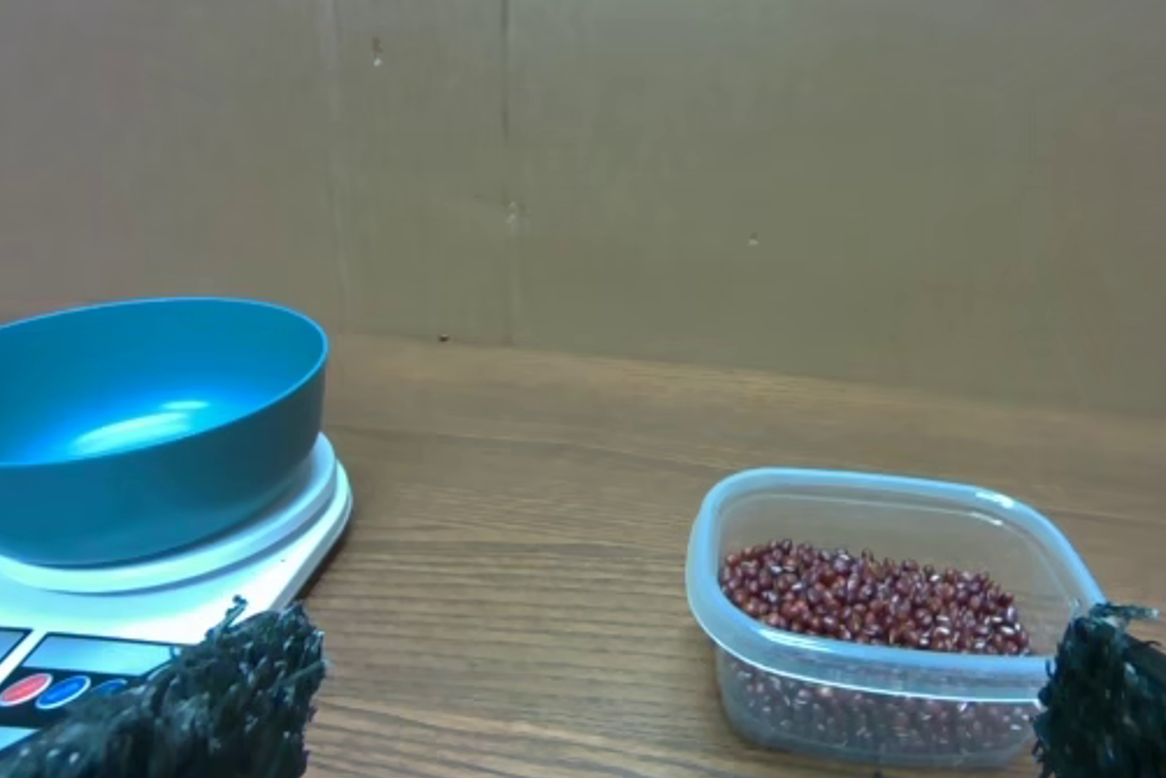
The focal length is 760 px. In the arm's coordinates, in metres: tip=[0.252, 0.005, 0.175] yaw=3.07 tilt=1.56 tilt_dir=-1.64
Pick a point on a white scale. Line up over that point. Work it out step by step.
White scale: at (156, 600)
Spot straight below the gripper: below the picture
Error right in the picture ≈ -0.211 m
Error up in the picture ≈ 0.170 m
Picture right, in the arm's axes = (cos(yaw), sin(yaw)) = (cos(3.07), sin(3.07)) = (-0.997, 0.072)
Picture up, in the arm's axes = (-sin(yaw), cos(yaw)) = (-0.072, -0.997)
Move = error right × picture right + error up × picture up = -0.211 × (-0.997, 0.072) + 0.170 × (-0.072, -0.997) = (0.198, -0.185) m
Target = tip + move = (0.252, 0.005) + (0.198, -0.185) = (0.450, -0.180) m
Length of the move = √(0.198² + (-0.185)²) = 0.271 m
Lined up to begin with (within 0.02 m)? 0.271 ≥ 0.02, so no
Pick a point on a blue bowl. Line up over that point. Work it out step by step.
Blue bowl: at (135, 405)
Spot straight below the gripper: below the picture
Error right in the picture ≈ -0.286 m
Error up in the picture ≈ 0.280 m
Picture right, in the arm's axes = (cos(yaw), sin(yaw)) = (cos(3.07), sin(3.07)) = (-0.997, 0.072)
Picture up, in the arm's axes = (-sin(yaw), cos(yaw)) = (-0.072, -0.997)
Move = error right × picture right + error up × picture up = -0.286 × (-0.997, 0.072) + 0.280 × (-0.072, -0.997) = (0.265, -0.300) m
Target = tip + move = (0.252, 0.005) + (0.265, -0.300) = (0.517, -0.295) m
Length of the move = √(0.265² + (-0.300)²) = 0.400 m
Lined up to begin with (within 0.02 m)? 0.400 ≥ 0.02, so no
